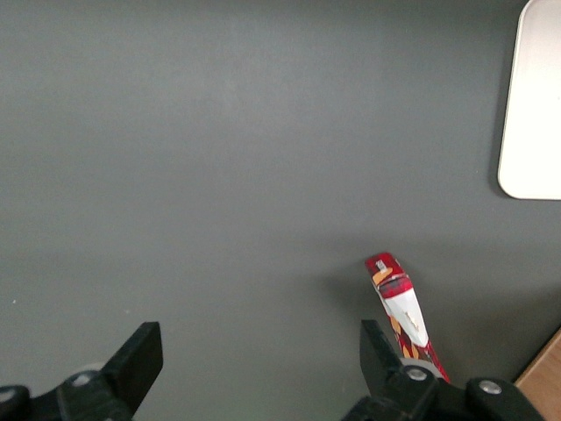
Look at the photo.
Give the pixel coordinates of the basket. This photo doesn't show any basket.
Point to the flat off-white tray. [531, 114]
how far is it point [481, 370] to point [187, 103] ~62.2 centimetres
